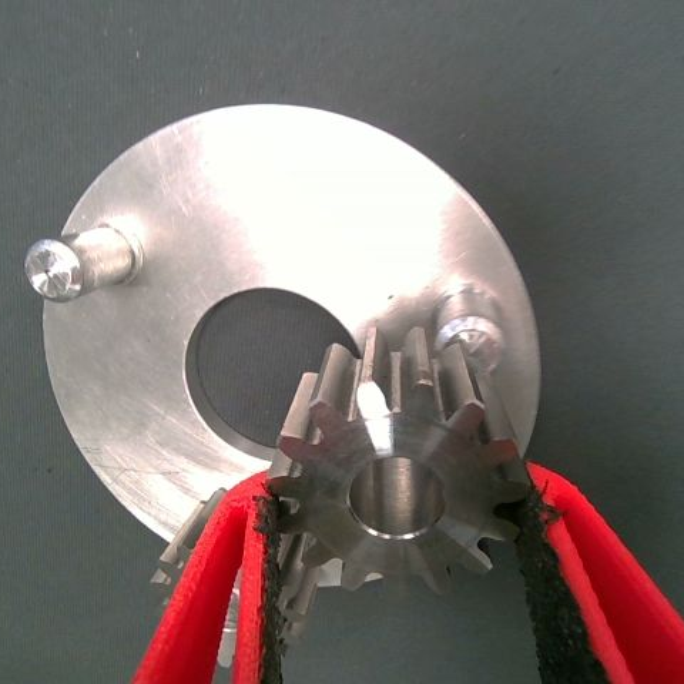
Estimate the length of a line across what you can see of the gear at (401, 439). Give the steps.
Physical span: about 4.4 cm
Edge pixels: (395, 574), (406, 335)
Span in pixels = sqrt((406 - 395)^2 + (574 - 335)^2) = 239 px
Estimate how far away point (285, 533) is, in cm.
9.6
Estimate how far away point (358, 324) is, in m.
0.143
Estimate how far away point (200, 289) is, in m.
0.148
